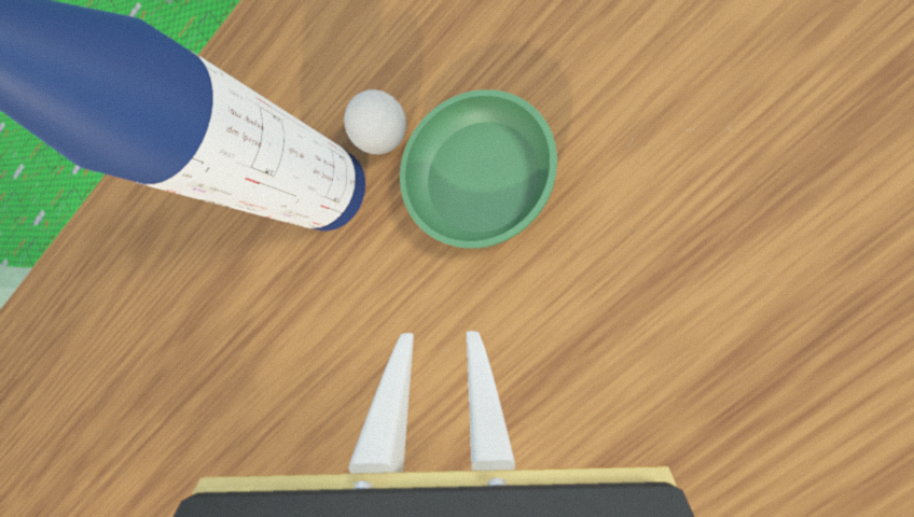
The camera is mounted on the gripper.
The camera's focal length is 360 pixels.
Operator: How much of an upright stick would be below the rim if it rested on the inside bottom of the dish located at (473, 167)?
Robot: 19 mm
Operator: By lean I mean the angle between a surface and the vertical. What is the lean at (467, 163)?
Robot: 90°
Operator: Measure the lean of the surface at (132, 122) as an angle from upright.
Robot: 27°
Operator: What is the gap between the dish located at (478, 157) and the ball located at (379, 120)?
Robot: 9 mm
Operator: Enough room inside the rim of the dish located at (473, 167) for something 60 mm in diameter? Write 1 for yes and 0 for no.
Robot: 1
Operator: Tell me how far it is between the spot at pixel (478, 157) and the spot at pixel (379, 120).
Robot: 70 mm
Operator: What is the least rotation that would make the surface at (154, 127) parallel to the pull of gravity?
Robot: 0°
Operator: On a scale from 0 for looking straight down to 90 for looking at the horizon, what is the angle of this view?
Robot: 19°
